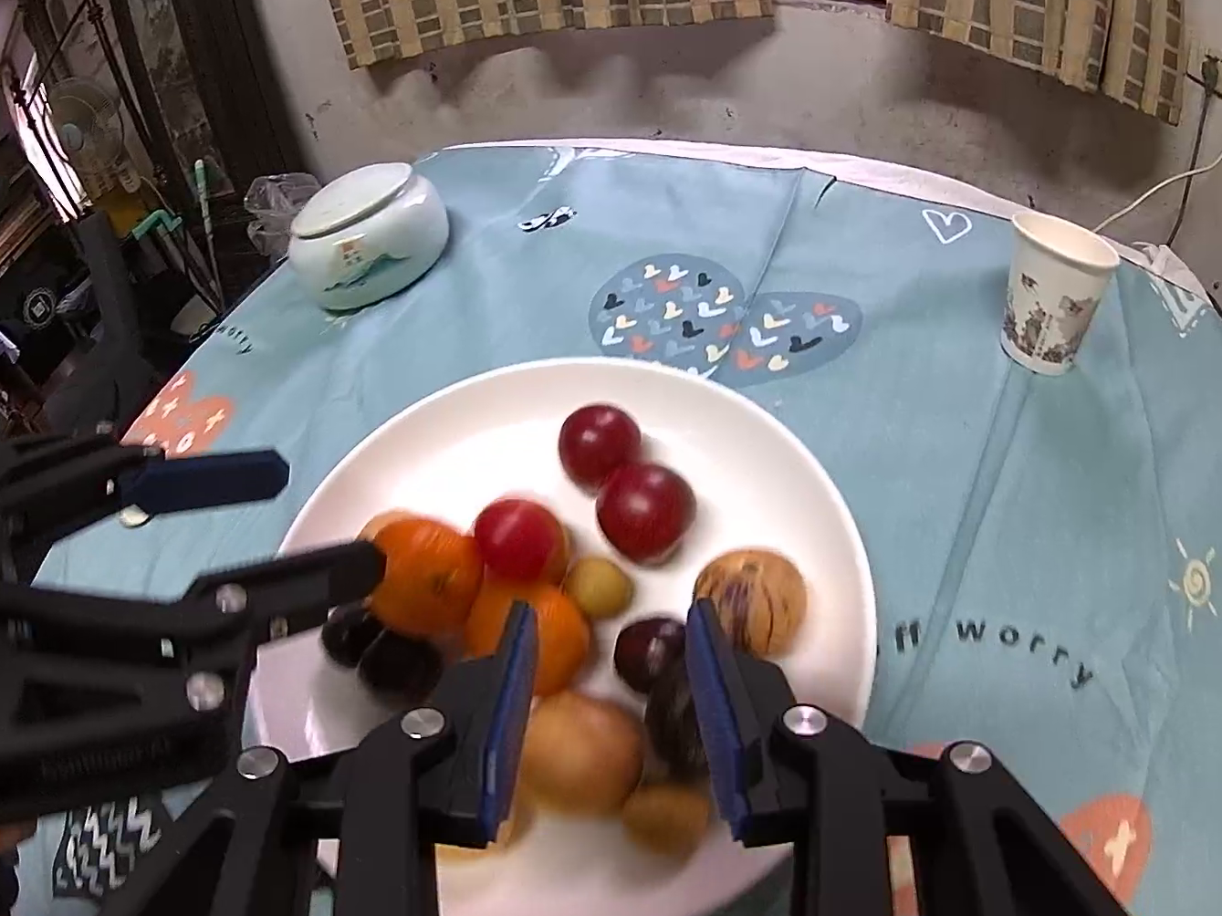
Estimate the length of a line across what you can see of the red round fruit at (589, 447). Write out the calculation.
Physical size ≈ 3.5 cm
Opposite edges: (563, 467), (630, 417)
Apparent size = √((630 - 563)² + (467 - 417)²) = 84 px
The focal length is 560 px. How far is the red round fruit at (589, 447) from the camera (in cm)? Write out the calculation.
Depth = focal length · physical size / apparent size = 560 · 3.5 / 84 = 23.3 cm
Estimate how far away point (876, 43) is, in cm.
60.4
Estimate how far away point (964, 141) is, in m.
0.662
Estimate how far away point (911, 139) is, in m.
0.710
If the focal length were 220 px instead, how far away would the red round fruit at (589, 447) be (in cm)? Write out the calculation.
Depth = focal length · physical size / apparent size = 220 · 3.5 / 84 = 9.2 cm
